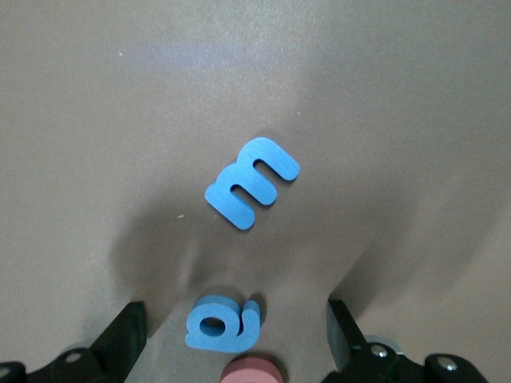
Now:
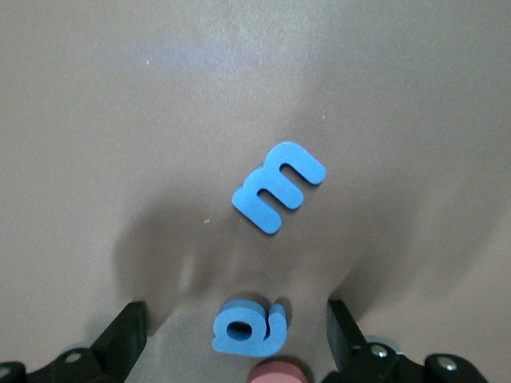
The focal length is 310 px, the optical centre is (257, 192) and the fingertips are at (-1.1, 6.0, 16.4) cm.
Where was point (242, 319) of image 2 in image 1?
[215, 315]
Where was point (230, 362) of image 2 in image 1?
[204, 358]
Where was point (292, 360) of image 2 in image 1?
[266, 356]
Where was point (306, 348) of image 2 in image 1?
[281, 344]
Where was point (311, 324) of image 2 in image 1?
[286, 320]
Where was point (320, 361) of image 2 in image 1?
[295, 358]
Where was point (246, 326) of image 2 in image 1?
[219, 322]
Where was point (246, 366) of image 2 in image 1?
[220, 362]
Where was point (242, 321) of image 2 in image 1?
[215, 317]
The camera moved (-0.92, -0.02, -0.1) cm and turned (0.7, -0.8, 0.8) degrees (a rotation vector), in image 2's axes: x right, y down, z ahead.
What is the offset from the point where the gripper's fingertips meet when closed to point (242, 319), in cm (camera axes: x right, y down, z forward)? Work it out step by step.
In image 1: (215, 315)
Lens distortion: small
Corrected for the turn = (215, 315) rotated by (-0.7, 0.8, -0.8) degrees = (221, 320)
Parallax in x = 221 − 242 = -21 px
Pixels from centre = 221 − 257 = -36 px
Depth = (focal length × move right − pixels from centre × move ahead) ÷ parallax = (310 × (-0.92) − (-36) × (-0.1)) ÷ (-21) = (-285.2 − 3.6) ÷ (-21) = -288.8 ÷ (-21) = 13.8 cm
Right of the camera = (x − centre x) × depth ÷ focal length = (242 − 257) × 13.8 ÷ 310 = -0.7 cm
Down from the camera = (y − centre y) × depth ÷ focal length = (319 − 192) × 13.8 ÷ 310 = 5.7 cm
Offset = (right, down, depth) − fingertips = (-0.7, 5.7, 13.8) − (-1.1, 6.0, 16.4) = (0.4, -0.3, -2.6) cm
Between the fingers? maybe
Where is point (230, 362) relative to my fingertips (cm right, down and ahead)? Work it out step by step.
In image 1: (204, 358)
Lens distortion: small
Corrected for the turn = (204, 358) rotated by (-0.7, 0.8, -0.8) degrees = (210, 363)
Parallax in x = 210 − 230 = -20 px
Pixels from centre = 210 − 257 = -47 px
Depth = (focal length × move right − pixels from centre × move ahead) ÷ parallax = (310 × (-0.92) − (-47) × (-0.1)) ÷ (-20) = (-285.2 − 4.7) ÷ (-20) = -289.9 ÷ (-20) = 14.5 cm
Right of the camera = (x − centre x) × depth ÷ focal length = (230 − 257) × 14.5 ÷ 310 = -1.3 cm
Down from the camera = (y − centre y) × depth ÷ focal length = (362 − 192) × 14.5 ÷ 310 = 8.0 cm
Offset = (right, down, depth) − fingertips = (-1.3, 8.0, 14.5) − (-1.1, 6.0, 16.4) = (-0.2, 2.0, -1.9) cm
Between the fingers? no
